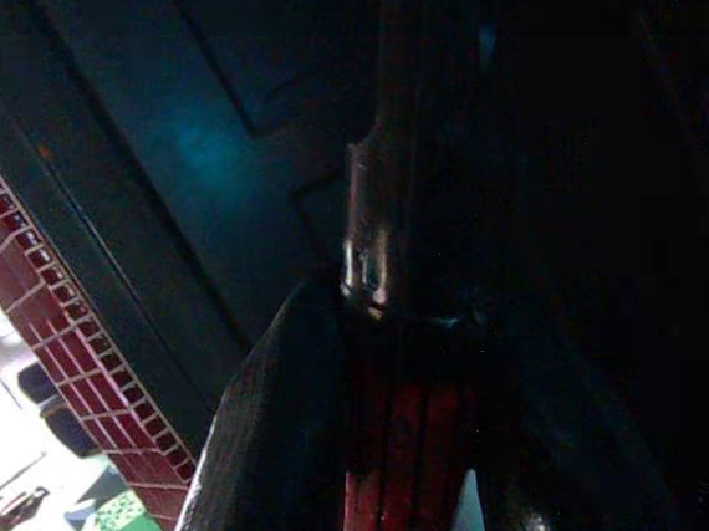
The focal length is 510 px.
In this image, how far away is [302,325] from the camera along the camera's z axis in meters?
0.071

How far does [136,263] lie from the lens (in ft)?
1.708

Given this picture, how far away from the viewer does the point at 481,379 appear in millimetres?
69

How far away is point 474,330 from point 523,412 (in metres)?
0.012

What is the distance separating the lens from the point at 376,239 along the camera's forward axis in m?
0.071

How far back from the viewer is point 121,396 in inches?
20.39

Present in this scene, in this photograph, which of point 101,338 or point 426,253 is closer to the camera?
point 426,253

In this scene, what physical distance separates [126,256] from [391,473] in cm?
49.8

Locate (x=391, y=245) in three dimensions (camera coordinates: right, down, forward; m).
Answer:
(0.005, -0.003, 0.070)

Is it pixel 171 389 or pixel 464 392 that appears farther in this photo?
pixel 171 389

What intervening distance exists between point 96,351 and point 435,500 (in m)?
0.514

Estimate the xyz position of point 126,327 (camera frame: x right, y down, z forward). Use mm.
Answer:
(-225, 61, 502)

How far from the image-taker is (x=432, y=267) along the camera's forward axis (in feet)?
0.218

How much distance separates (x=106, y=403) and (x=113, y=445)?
8.1 cm

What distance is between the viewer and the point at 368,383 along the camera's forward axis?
70 mm

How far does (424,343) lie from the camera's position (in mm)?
66

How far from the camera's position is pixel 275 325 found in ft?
0.238

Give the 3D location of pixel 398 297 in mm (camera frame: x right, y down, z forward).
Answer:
(6, 4, 65)

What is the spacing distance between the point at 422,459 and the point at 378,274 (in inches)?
1.24
